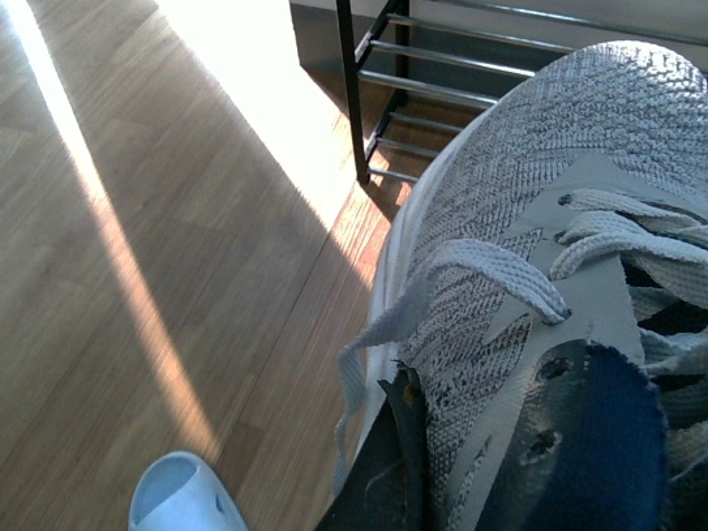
If you measured straight from the grey sneaker at [571, 201] to the spot at [477, 496] with a ruler, what would you get? about 59 millimeters
how much further is the grey sneaker at [571, 201] than the spot at [586, 330] from the cam about 26 millimeters
Straight-line distance, the spot at [582, 247] to the spot at [609, 365]? about 27 millimeters
The spot at [586, 330] from the spot at [619, 367], distance? about 10 millimeters
What depth does the camera see the spot at [619, 367] at? about 62 millimeters
So which is further, the spot at [609, 365] or the spot at [582, 247]? the spot at [582, 247]
what depth is the spot at [659, 313] at about 85 millimeters
At what distance from the camera does the spot at [447, 496] appear? about 69 millimeters
